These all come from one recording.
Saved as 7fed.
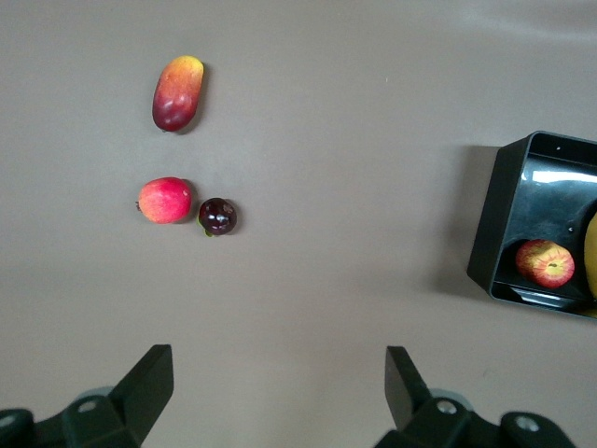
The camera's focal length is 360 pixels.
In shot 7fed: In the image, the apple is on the right.
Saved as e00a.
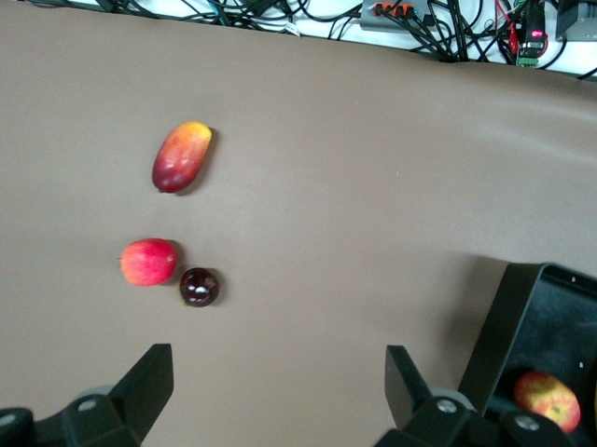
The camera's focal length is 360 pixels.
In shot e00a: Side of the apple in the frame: left.
